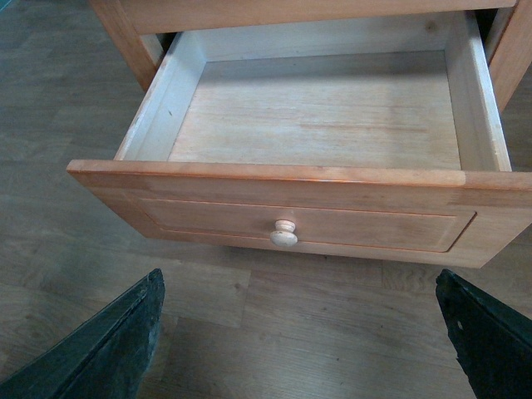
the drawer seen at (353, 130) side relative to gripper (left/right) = right
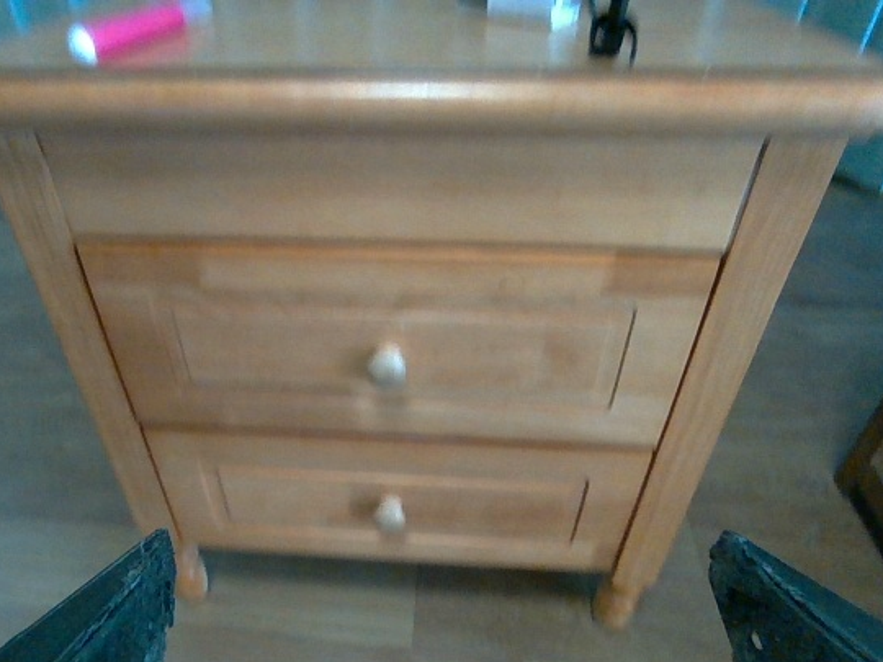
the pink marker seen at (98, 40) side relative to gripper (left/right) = left
